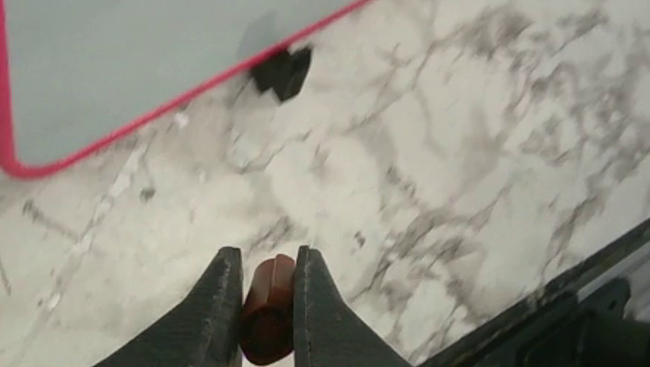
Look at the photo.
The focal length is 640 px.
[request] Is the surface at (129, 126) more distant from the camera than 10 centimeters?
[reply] Yes.
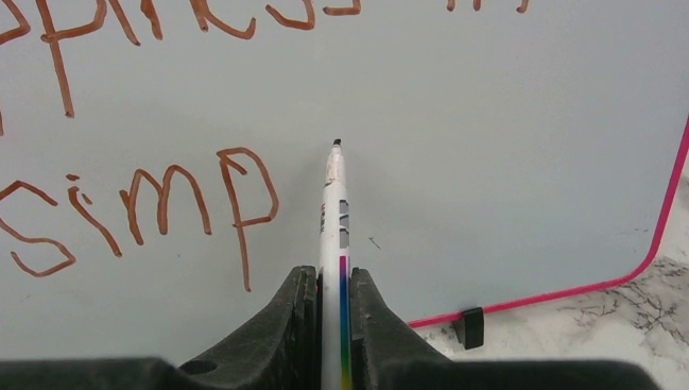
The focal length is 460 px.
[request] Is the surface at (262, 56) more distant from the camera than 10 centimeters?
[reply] Yes.
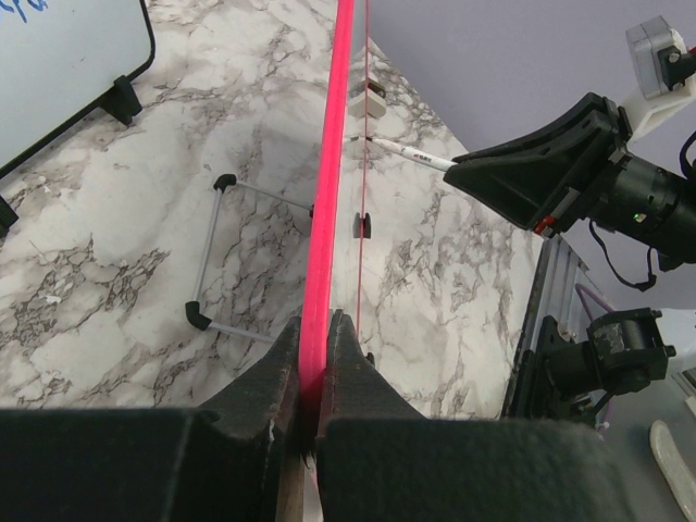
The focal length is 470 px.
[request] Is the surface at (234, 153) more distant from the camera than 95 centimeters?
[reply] No.
